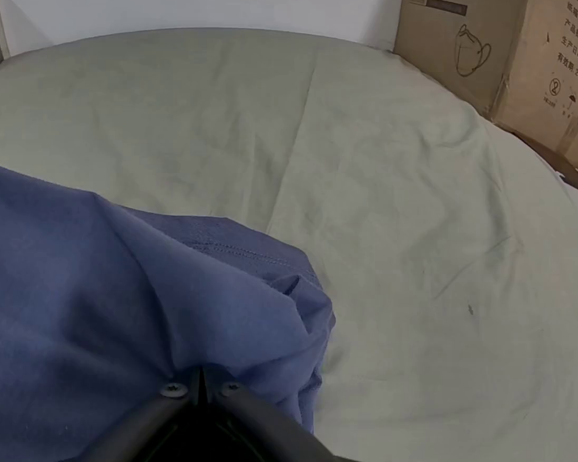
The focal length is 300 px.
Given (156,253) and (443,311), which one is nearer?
(156,253)

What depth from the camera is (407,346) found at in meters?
0.14

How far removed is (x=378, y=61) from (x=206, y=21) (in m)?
0.58

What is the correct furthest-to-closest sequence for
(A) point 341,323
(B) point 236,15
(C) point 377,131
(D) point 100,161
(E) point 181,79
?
(B) point 236,15 → (E) point 181,79 → (C) point 377,131 → (D) point 100,161 → (A) point 341,323

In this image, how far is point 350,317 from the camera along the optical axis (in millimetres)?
147

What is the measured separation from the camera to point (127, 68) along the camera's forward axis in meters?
0.39

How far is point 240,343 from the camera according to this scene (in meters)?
0.10

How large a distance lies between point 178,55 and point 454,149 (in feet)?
1.56

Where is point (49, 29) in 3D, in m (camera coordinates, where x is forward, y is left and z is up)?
(0.696, 0.828, 0.798)

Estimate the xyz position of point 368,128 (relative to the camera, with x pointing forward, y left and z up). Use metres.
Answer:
(0.308, -0.089, 0.108)

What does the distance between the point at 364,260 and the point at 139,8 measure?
1.10 meters

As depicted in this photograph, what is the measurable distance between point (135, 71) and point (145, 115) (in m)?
0.20

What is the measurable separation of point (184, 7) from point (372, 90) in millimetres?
776

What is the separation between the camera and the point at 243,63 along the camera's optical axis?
0.44 m

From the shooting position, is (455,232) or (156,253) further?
(455,232)

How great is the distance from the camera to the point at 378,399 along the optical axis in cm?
12.0

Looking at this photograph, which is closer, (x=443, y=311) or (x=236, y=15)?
(x=443, y=311)

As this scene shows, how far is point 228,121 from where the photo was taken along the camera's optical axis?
0.27m

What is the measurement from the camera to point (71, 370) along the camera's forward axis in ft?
0.29

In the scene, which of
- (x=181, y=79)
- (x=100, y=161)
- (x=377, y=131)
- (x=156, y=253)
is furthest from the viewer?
(x=181, y=79)

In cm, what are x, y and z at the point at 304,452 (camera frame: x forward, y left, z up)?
(5.6, -0.7, -4.9)

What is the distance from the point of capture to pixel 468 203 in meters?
0.25

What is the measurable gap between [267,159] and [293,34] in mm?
808
